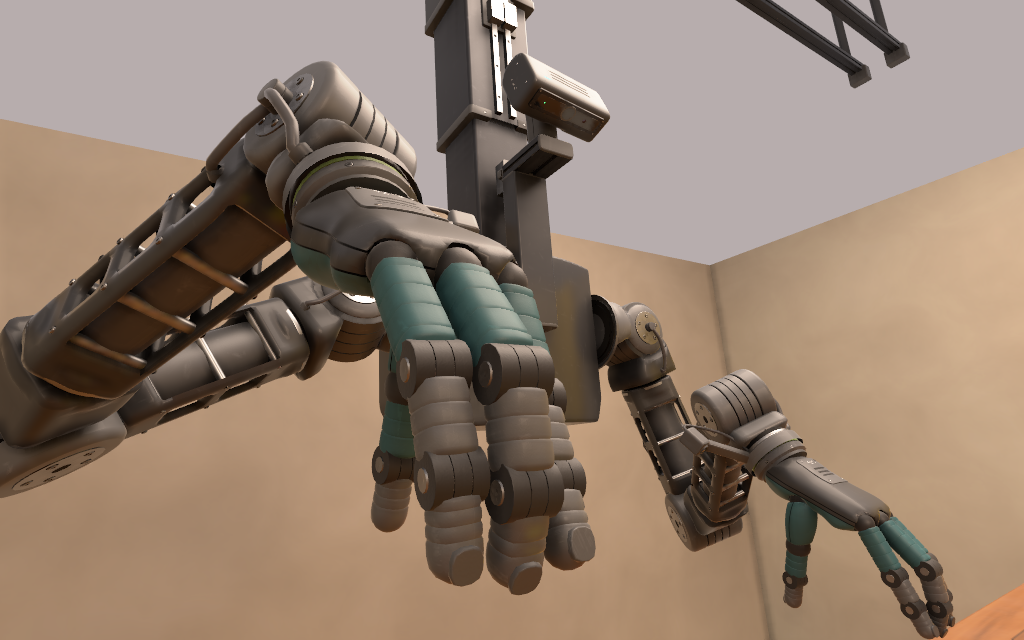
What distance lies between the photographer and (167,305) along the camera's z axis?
332 millimetres

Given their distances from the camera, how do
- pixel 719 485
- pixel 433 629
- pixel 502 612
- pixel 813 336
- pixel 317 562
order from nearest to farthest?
pixel 719 485 < pixel 317 562 < pixel 433 629 < pixel 502 612 < pixel 813 336

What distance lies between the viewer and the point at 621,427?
7.538 ft

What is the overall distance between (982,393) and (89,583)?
279.5 cm

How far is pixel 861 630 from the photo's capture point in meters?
2.177

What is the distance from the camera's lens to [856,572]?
2.209 metres

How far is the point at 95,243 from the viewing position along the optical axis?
1427 mm

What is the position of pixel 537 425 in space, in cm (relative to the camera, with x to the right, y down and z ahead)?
(0.6, 2.6, 13.1)

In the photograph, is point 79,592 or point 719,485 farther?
point 79,592

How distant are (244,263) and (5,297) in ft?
4.761

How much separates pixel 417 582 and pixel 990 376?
83.11 inches

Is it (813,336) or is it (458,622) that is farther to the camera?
(813,336)

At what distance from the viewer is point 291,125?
0.822ft

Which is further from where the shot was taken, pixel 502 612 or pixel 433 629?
pixel 502 612

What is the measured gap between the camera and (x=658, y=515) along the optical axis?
229.5cm

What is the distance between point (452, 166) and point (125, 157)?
1.178m

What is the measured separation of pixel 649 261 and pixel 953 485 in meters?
1.478

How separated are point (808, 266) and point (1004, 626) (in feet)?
6.843

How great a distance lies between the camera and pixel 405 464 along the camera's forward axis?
0.229m

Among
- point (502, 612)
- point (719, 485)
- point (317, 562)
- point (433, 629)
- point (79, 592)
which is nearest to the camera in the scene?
point (719, 485)

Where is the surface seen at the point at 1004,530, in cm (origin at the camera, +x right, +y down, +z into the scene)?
(169.8, 72.6, 183.6)

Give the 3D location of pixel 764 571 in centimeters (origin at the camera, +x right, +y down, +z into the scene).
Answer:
(120.4, 119.9, 253.8)

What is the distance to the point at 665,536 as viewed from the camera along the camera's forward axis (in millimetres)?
2289
